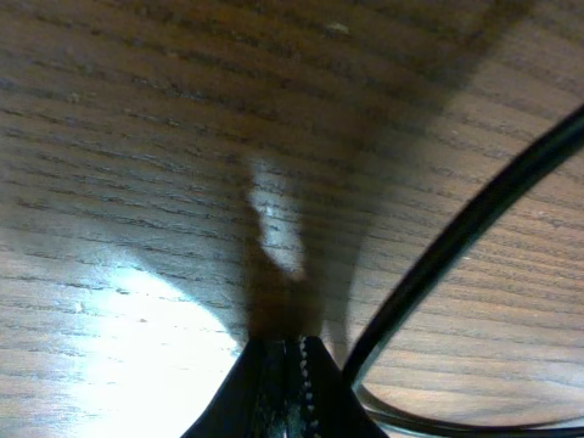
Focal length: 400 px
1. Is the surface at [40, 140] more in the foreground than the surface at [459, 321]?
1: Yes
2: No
1
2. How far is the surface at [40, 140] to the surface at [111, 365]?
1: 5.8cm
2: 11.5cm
1
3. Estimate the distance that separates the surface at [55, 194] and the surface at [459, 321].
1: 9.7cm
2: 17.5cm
1
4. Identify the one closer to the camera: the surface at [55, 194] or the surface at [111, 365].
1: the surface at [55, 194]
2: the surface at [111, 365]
1
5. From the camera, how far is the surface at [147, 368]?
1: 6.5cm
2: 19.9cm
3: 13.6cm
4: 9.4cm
4
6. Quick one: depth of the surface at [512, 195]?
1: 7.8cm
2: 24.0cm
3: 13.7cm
1
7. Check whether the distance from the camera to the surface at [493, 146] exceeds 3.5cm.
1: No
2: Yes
2
